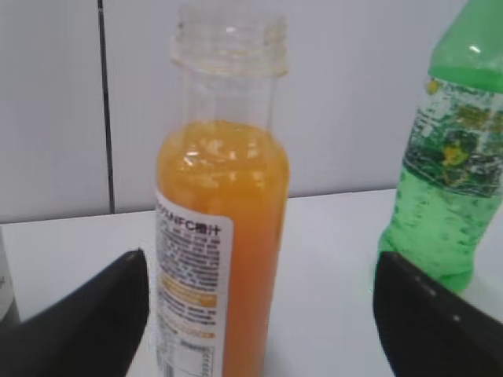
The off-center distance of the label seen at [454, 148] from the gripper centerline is 11.2 cm right.
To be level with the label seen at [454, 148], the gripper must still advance 11.5 cm.
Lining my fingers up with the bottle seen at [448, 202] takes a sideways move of 11.4 cm right.
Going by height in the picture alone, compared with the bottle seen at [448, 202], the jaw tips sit lower.
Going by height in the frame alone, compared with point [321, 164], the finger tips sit lower.
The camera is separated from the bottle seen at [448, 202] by 23.3 cm.
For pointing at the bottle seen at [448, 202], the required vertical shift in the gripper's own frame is down.
